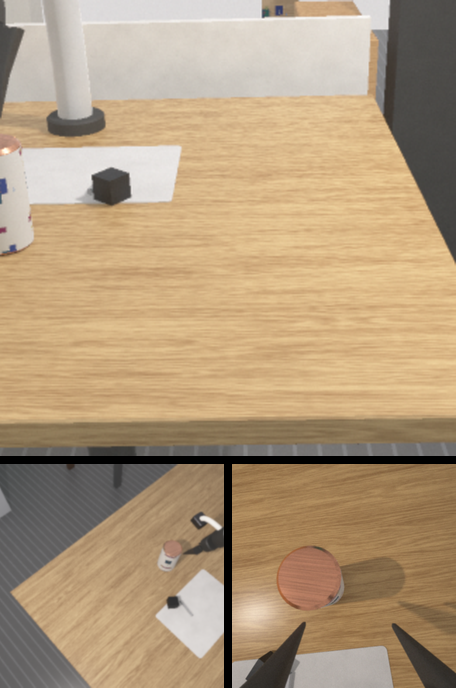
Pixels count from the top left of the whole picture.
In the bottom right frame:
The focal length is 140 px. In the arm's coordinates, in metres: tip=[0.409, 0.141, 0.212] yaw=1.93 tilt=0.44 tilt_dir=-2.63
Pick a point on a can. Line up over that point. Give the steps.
Can: pixel (310, 579)
Spot straight below the gripper: (348, 611)
Error right in the image ≈ -0.038 m
Error up in the image ≈ 0.039 m
Image right, in the arm's axes = (cos(yaw), sin(yaw)) = (cos(1.93), sin(1.93)) = (-0.352, 0.936)
Image up, in the arm's axes = (-sin(yaw), cos(yaw)) = (-0.936, -0.352)
Move = error right * image right + error up * image up = -0.038 * (-0.352, 0.936) + 0.039 * (-0.936, -0.352) = (-0.023, -0.049) m
Goal = tip + move = (0.409, 0.141) + (-0.023, -0.049) = (0.386, 0.092) m
Length of the move = sqrt((-0.023)^2 + (-0.049)^2) = 0.054 m
Already lined up (within 0.02 m)? 0.054 >= 0.02, so no
